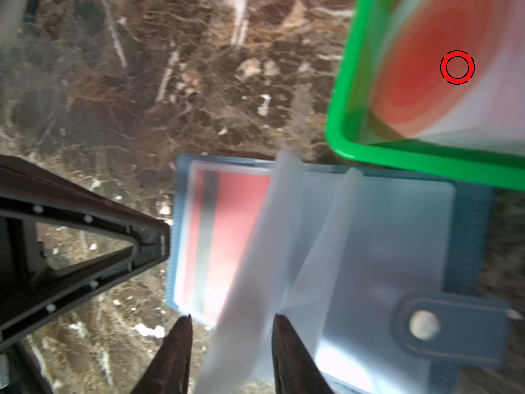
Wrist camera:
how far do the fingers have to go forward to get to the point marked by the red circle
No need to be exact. ~19 millimeters
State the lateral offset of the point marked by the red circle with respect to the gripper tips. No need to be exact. right by 71 millimeters
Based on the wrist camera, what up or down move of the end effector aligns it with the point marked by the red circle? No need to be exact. up by 89 millimeters
